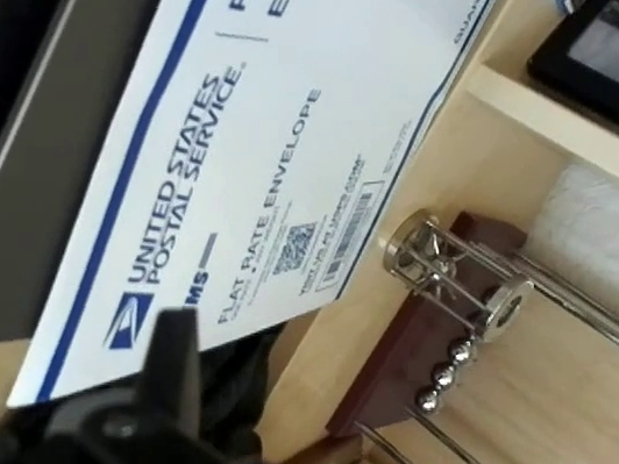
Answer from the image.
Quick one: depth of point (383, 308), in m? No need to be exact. 0.56 meters.
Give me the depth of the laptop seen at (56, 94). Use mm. 225 millimeters.
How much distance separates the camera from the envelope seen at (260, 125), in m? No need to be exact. 0.31 meters.
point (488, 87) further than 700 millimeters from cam No.
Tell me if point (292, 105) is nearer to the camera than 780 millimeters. Yes.
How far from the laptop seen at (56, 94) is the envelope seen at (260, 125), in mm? 100 millimeters.
